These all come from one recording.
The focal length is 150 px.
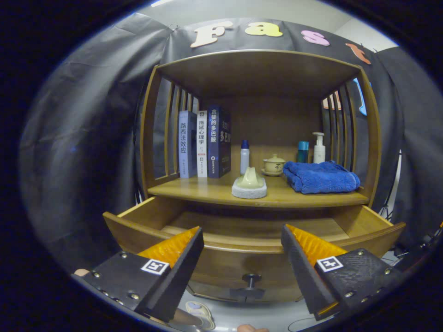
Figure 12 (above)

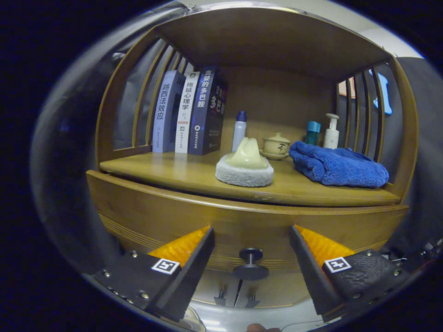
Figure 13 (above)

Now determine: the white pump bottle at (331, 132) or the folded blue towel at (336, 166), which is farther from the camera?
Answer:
The white pump bottle
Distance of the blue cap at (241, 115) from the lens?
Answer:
39.0 cm
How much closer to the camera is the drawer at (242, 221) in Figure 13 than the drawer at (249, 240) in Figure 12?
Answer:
16.4 cm
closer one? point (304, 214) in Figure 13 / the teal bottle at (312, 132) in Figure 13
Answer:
Point (304, 214) in Figure 13
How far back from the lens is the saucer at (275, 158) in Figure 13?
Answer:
37.1 cm
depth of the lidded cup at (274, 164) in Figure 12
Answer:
47.9 cm
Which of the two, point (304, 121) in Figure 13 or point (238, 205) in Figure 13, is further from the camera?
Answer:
Point (304, 121) in Figure 13
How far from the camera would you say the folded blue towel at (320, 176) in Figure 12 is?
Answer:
27.7 cm
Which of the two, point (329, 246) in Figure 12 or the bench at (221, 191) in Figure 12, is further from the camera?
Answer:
The bench at (221, 191) in Figure 12
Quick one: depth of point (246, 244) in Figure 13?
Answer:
13.8 cm
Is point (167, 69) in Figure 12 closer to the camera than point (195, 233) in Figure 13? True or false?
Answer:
False
